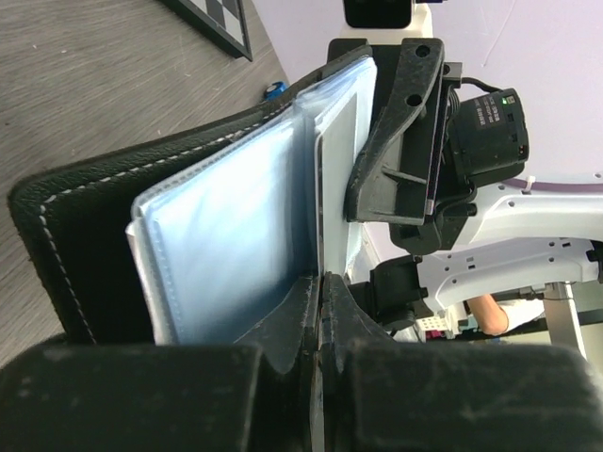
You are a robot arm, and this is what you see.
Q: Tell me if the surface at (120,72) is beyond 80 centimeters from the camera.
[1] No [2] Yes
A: [1] No
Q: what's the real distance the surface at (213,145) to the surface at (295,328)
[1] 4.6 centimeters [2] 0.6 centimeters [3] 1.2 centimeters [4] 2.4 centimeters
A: [1] 4.6 centimeters
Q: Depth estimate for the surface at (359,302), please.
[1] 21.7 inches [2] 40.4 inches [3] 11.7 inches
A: [1] 21.7 inches
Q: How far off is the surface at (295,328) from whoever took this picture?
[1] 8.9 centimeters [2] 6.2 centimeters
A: [1] 8.9 centimeters
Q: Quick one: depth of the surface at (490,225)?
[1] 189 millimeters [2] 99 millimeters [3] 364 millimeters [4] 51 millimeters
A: [3] 364 millimeters
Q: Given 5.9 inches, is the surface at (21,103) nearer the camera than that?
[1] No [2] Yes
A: [1] No
